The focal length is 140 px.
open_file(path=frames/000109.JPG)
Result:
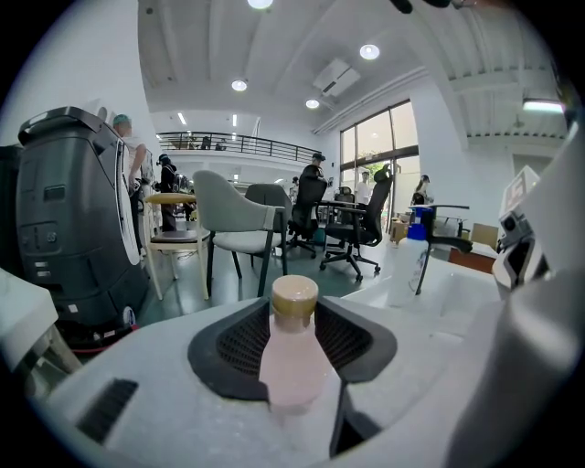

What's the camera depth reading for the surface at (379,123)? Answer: 3.82 m
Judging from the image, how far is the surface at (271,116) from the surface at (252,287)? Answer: 6.92 m
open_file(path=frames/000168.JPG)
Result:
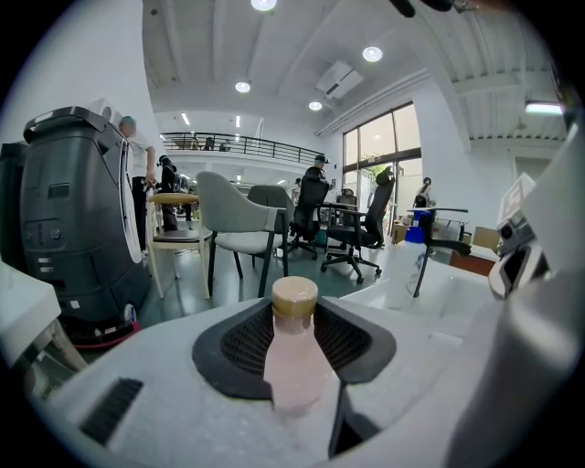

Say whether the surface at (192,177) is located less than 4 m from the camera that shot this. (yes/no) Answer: No
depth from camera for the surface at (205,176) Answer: 0.51 m
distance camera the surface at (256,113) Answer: 4.81 m
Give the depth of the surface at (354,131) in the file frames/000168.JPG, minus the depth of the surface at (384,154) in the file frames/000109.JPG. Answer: 1.15 m
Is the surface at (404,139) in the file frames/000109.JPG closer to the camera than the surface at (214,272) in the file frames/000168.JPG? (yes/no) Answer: No
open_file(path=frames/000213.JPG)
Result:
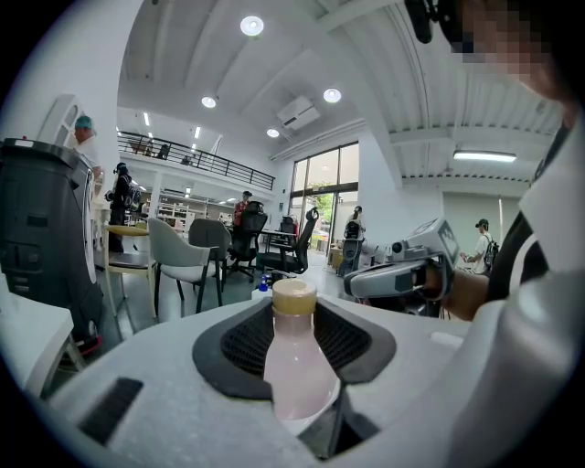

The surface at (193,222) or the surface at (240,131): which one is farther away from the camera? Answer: The surface at (240,131)
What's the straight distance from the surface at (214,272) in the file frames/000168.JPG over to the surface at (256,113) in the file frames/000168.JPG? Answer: 6.67 m
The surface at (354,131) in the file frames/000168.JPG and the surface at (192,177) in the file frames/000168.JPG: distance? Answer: 7.52 m
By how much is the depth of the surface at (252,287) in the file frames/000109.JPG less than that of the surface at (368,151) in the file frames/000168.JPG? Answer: 3.59 m
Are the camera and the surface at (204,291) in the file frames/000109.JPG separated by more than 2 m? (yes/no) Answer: No
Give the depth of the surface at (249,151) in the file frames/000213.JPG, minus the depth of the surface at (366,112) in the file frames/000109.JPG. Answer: 2.09 m
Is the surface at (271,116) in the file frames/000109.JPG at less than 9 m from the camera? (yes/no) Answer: Yes
